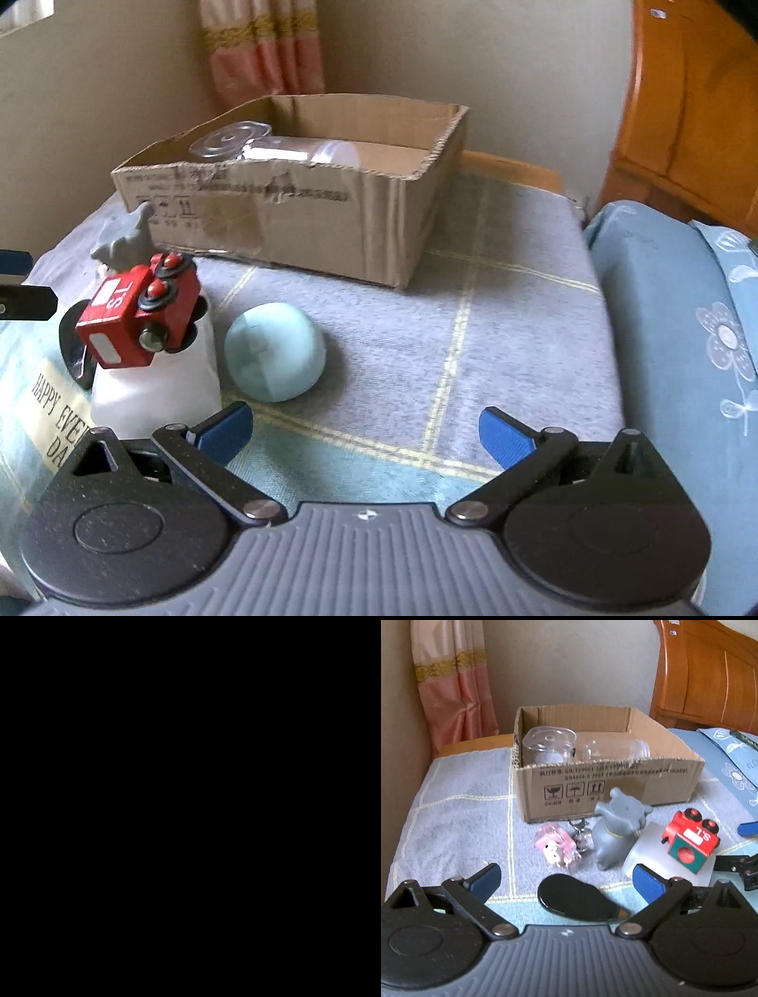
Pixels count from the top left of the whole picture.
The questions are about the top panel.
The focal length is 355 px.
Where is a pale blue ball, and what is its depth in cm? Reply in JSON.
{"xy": [274, 354], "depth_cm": 16.7}
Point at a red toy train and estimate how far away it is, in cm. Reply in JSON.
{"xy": [137, 317], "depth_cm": 11.9}
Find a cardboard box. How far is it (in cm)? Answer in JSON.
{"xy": [303, 223], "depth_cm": 20.4}
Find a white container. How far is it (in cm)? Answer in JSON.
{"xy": [156, 384], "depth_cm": 12.9}
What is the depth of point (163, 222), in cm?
24.3
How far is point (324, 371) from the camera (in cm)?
18.5
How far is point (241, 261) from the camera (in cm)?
25.0
